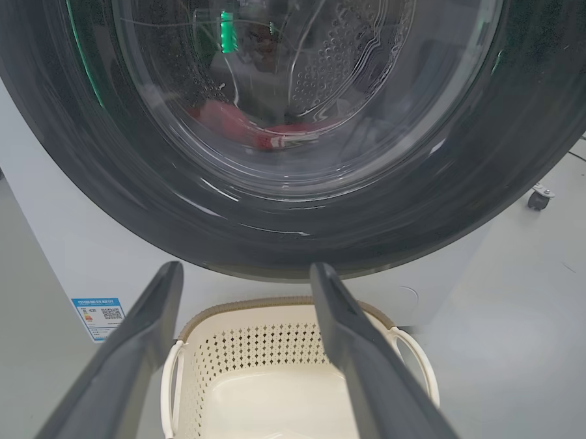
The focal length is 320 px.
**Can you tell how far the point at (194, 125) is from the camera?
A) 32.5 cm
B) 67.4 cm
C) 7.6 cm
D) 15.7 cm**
A

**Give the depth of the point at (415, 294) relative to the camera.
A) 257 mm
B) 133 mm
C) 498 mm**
C

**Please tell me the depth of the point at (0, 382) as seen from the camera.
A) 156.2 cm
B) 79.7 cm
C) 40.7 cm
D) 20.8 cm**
C

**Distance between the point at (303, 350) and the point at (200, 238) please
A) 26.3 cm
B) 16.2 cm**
A

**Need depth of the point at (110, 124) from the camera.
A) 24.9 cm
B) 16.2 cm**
A

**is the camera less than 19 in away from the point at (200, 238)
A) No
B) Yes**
B

